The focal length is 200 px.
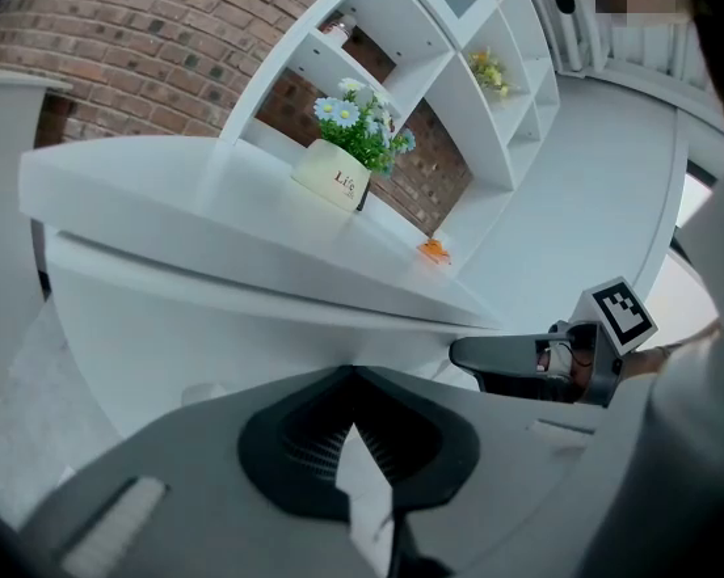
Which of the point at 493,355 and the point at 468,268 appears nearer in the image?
the point at 493,355

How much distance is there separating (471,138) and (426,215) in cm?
47.8

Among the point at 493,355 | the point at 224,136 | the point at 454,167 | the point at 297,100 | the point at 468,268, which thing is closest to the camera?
the point at 493,355

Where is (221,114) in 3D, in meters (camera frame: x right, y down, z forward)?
(-0.405, -0.496, 0.363)

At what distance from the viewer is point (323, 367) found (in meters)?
0.107

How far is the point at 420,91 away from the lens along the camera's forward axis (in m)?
0.315

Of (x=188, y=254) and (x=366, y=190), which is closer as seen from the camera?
(x=188, y=254)

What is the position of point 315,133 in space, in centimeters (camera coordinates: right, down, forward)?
(-15.1, -51.4, 52.8)

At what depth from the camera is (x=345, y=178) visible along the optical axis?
0.270 metres

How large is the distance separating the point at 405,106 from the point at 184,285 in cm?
52.2

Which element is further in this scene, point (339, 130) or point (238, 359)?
point (339, 130)

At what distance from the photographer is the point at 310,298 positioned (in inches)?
3.37

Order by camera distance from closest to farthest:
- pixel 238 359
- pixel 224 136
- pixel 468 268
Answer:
1. pixel 238 359
2. pixel 224 136
3. pixel 468 268

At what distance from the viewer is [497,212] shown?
0.800m

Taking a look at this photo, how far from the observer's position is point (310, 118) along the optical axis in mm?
487

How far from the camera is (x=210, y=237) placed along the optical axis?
4.5cm

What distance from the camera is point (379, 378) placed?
3.69 inches

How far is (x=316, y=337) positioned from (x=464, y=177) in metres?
1.282

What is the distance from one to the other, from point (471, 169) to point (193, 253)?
1185mm

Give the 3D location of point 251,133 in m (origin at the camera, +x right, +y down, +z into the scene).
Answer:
(-0.293, -0.410, 0.387)

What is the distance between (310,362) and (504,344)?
0.493 feet

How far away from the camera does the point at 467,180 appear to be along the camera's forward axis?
1013 millimetres

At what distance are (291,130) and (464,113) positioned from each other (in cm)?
59.6
